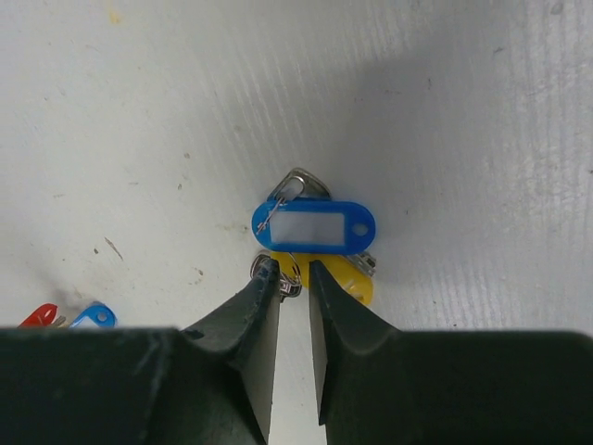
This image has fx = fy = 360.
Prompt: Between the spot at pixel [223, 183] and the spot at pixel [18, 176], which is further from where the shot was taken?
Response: The spot at pixel [18, 176]

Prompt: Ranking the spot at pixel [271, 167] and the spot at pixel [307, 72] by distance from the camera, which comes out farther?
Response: The spot at pixel [271, 167]

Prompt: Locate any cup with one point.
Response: This photo doesn't show any cup.

